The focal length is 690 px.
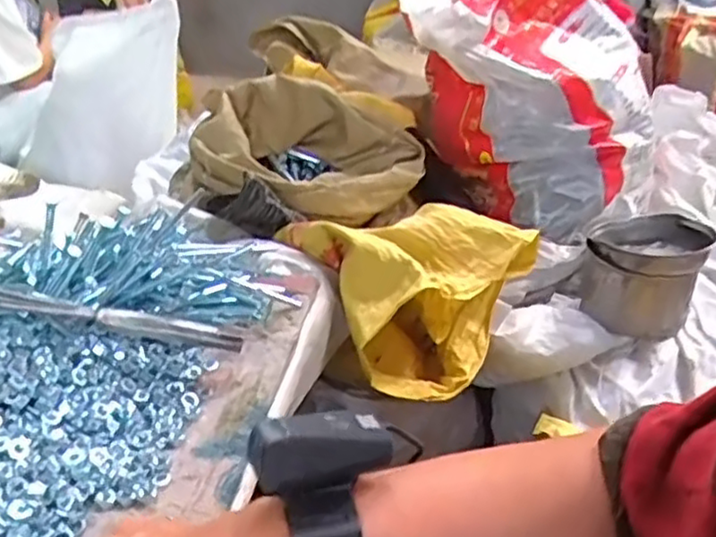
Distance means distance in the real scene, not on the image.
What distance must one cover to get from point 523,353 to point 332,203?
28.7cm

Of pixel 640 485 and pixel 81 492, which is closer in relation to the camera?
pixel 640 485

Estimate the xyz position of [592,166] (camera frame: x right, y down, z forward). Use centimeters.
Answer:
(32.4, -14.2, 95.5)

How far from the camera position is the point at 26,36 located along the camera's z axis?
1526 millimetres

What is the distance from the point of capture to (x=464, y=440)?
951mm

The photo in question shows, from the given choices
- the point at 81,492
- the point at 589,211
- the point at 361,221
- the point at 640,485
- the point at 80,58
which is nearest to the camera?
the point at 640,485

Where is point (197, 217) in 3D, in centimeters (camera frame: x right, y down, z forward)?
(-19.0, -6.0, 81.8)

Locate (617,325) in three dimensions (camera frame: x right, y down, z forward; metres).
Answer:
(0.330, 0.072, 0.878)

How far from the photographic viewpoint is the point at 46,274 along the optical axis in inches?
23.07

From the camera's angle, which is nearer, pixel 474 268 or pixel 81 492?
pixel 81 492

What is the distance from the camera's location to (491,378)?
84.7 centimetres

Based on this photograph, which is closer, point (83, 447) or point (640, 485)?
point (640, 485)

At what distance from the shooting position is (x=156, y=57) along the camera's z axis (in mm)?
1284

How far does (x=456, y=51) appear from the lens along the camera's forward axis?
877 millimetres

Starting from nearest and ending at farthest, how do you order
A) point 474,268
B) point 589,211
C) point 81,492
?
1. point 81,492
2. point 474,268
3. point 589,211

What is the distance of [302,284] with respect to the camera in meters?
0.691

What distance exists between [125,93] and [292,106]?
1.707 ft

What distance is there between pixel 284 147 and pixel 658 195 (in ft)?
1.966

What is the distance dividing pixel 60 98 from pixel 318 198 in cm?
72.3

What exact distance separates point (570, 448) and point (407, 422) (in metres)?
0.563

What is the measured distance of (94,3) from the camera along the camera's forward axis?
2.327 meters

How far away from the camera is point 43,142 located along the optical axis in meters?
1.301

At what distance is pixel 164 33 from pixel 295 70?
1.224ft
